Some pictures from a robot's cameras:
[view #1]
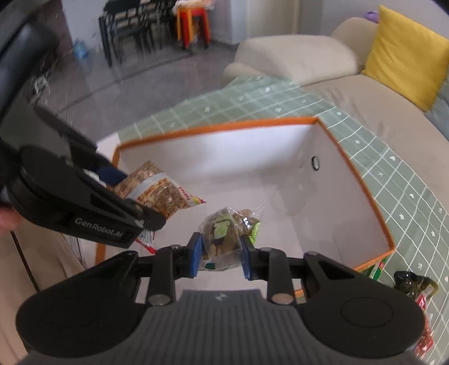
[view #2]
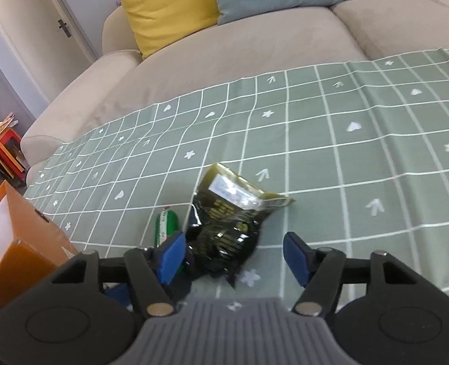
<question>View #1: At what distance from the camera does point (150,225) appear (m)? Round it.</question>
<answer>0.16</answer>
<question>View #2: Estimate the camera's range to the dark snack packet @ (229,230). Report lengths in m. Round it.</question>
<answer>0.17</answer>
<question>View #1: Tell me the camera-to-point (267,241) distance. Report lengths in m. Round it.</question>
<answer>0.29</answer>
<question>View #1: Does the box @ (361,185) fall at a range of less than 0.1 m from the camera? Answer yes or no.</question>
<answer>no</answer>
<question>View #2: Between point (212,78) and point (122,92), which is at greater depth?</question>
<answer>point (122,92)</answer>
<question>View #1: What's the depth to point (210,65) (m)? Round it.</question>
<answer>1.66</answer>
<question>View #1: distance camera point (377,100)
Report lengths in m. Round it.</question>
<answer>0.53</answer>
